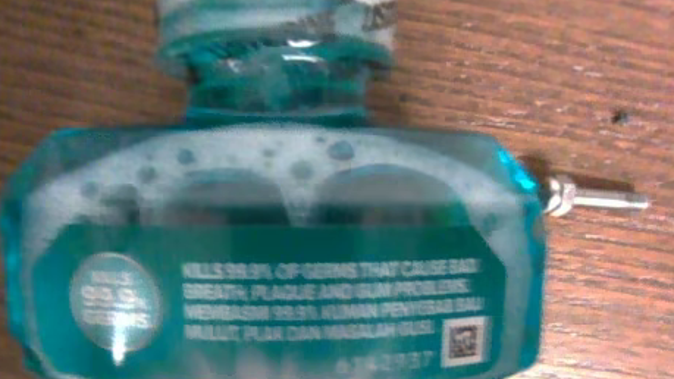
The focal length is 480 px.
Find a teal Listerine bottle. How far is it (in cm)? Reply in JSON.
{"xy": [276, 254], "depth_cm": 5.4}
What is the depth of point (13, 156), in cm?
9.1
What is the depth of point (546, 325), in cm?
10.1
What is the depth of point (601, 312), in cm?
10.1
